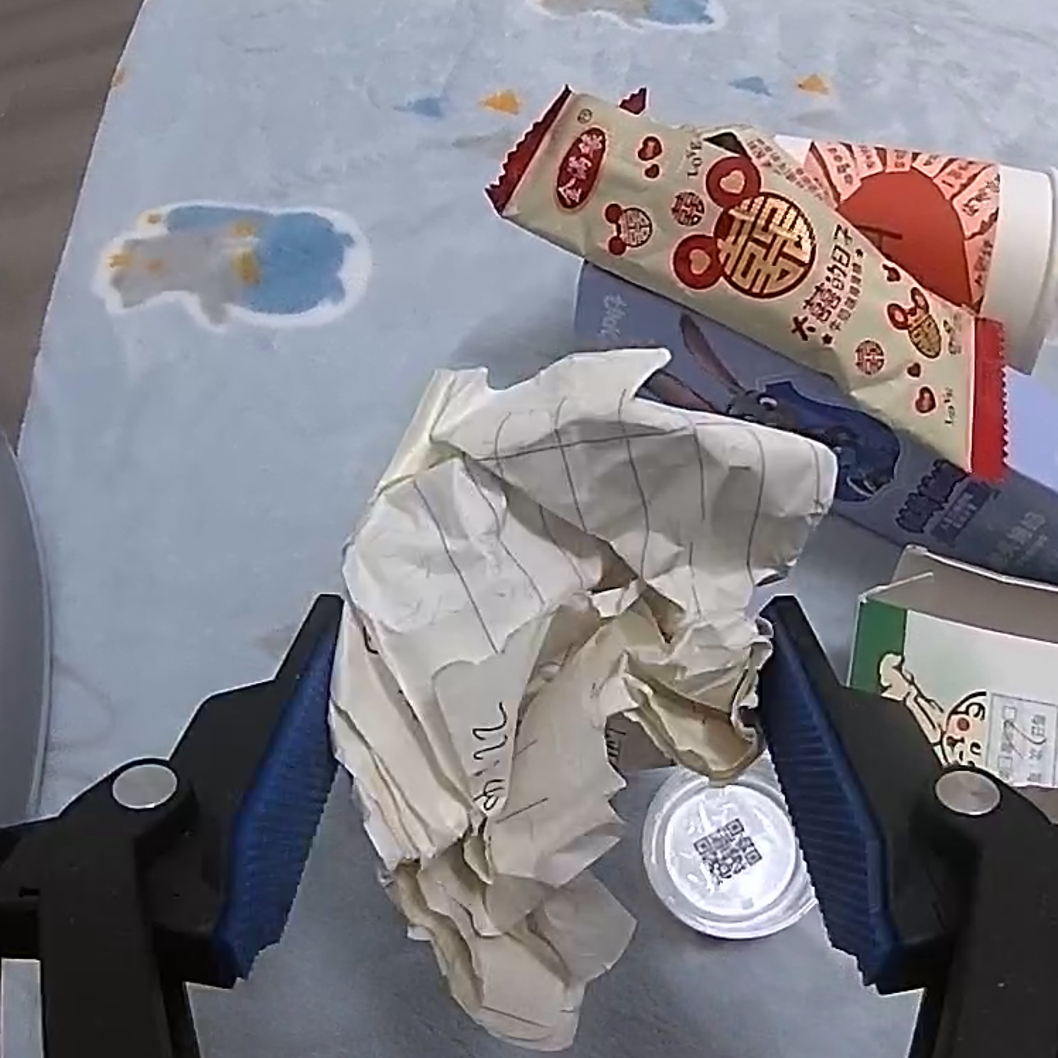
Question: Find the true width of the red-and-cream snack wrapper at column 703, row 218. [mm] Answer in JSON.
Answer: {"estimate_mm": 33}

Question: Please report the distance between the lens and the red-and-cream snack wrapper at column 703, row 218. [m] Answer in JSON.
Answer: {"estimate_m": 0.174}

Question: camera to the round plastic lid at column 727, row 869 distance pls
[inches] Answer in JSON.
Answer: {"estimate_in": 6.3}

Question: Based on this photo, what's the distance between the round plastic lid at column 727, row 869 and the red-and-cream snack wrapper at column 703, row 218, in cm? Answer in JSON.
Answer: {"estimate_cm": 13.4}

